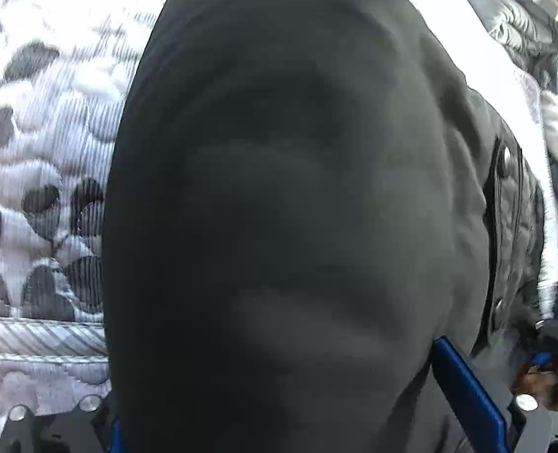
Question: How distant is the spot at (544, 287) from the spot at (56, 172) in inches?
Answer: 31.5

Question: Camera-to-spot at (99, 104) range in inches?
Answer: 3.9

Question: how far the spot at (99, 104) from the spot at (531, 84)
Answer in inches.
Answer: 42.4

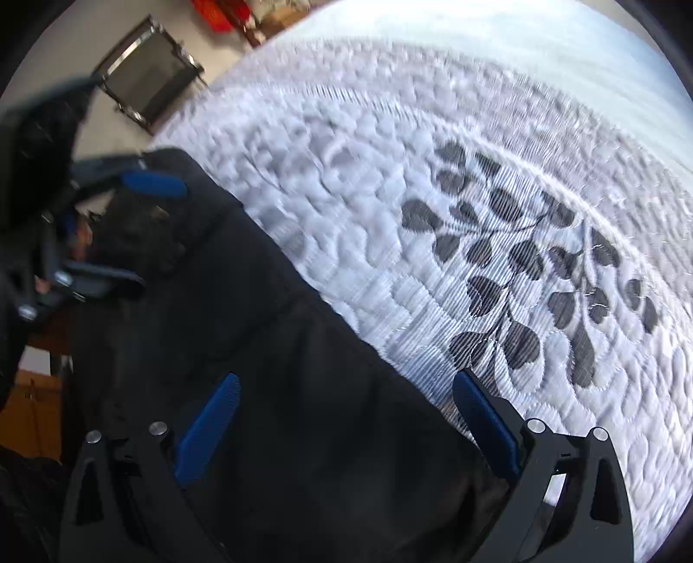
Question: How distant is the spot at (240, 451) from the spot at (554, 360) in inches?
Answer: 6.3

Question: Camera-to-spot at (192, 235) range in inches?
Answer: 6.8

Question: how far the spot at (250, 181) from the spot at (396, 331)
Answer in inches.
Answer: 6.2

